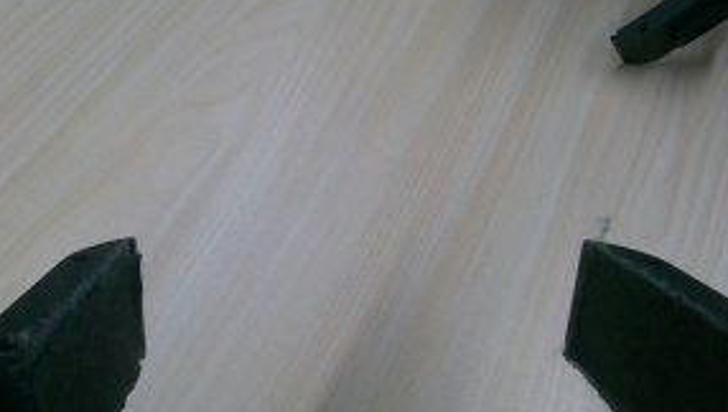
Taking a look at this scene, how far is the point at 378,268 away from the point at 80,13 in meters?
0.178

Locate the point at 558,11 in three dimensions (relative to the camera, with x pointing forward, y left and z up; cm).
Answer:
(26.5, -8.7, 8.8)

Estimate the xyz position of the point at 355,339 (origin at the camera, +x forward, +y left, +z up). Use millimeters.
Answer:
(177, 3, -43)

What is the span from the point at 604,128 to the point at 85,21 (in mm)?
225

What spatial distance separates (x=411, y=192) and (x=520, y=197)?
0.041 meters

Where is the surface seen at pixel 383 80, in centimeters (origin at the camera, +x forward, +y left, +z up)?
(23.5, -0.7, 5.2)

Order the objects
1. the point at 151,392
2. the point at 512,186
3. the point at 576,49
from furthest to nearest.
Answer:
the point at 576,49 → the point at 512,186 → the point at 151,392

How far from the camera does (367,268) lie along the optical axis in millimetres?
190

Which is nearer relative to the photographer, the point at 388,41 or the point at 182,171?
the point at 182,171

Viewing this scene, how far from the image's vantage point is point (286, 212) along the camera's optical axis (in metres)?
0.198

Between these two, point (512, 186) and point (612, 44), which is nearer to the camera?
point (512, 186)

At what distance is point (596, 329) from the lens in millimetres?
92

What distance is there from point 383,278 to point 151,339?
3.11 inches

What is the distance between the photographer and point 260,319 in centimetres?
17.7

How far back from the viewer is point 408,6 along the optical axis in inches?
10.20

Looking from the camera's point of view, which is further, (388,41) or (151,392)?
(388,41)

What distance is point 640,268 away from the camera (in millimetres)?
85

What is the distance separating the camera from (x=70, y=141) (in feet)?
0.674

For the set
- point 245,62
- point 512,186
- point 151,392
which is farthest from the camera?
point 245,62

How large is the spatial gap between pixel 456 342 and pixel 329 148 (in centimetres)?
8.6

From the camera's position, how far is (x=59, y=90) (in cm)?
21.7

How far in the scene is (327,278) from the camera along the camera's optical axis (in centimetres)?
18.7

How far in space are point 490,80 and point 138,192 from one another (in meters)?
0.149
